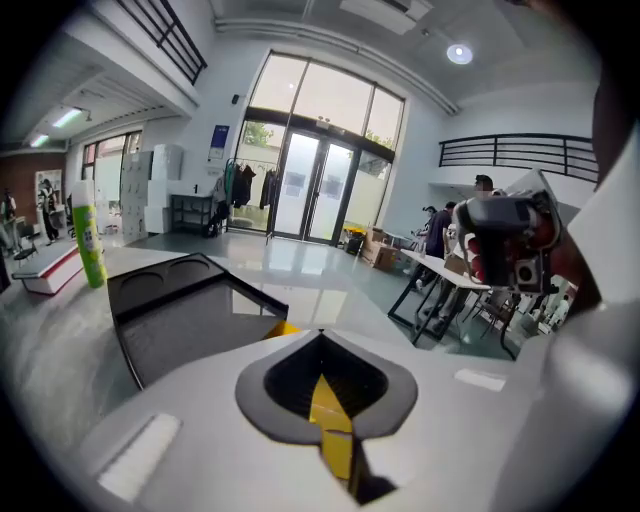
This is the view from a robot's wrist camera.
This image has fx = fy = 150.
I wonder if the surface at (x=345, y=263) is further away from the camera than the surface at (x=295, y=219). No.
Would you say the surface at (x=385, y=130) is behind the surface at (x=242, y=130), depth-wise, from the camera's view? Yes.
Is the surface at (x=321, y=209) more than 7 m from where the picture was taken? No.
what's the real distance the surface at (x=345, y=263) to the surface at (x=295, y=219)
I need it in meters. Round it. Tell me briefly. Just about 1.6 m.
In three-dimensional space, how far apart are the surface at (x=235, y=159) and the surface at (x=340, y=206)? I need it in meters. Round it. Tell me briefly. ~2.5 m
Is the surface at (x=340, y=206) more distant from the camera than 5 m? No.
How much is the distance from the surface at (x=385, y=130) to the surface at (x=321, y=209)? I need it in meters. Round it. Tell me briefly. Best guess: 2.6 m.
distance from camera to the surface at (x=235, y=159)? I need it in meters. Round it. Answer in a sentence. It's 2.5 m away.
